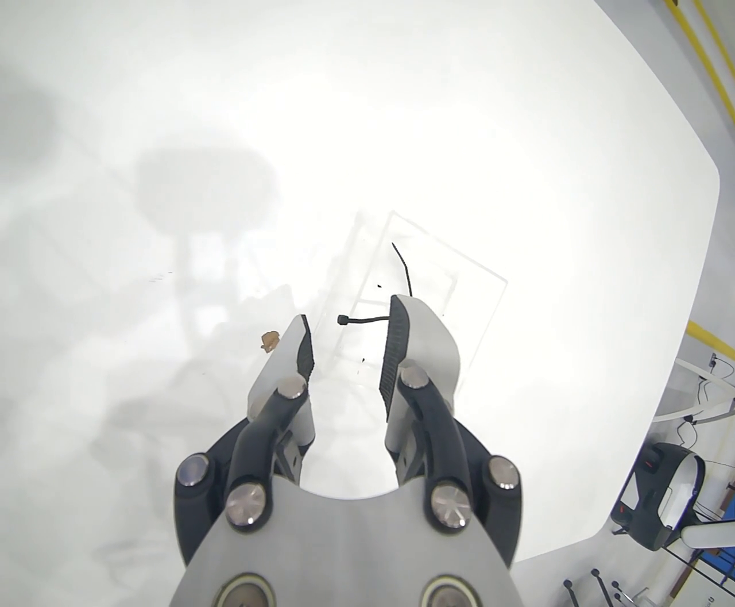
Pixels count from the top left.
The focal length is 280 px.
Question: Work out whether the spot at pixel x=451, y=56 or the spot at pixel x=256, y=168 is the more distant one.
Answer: the spot at pixel x=451, y=56

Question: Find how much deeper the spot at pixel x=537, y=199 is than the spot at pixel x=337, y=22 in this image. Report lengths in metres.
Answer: roughly 0.078 metres

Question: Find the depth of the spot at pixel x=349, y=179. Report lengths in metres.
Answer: roughly 0.176 metres

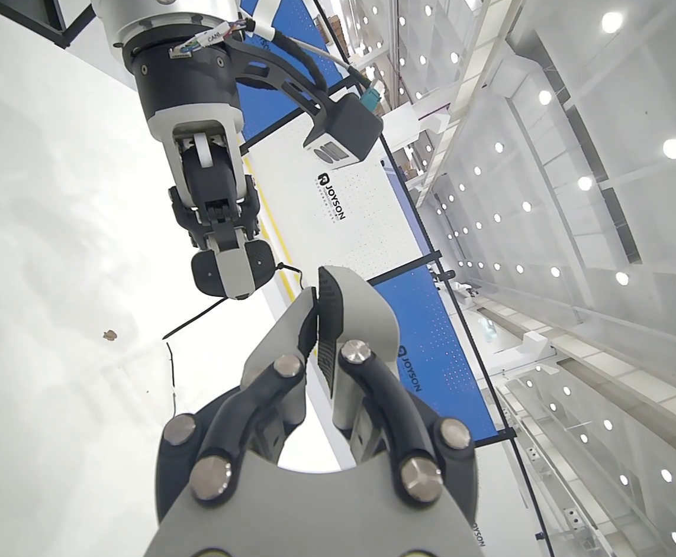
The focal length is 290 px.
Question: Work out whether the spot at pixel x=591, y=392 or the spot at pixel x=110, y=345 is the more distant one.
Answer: the spot at pixel x=591, y=392

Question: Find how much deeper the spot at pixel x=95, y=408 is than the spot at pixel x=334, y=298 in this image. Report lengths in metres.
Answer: roughly 0.143 metres

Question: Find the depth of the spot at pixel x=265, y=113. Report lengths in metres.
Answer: roughly 2.137 metres

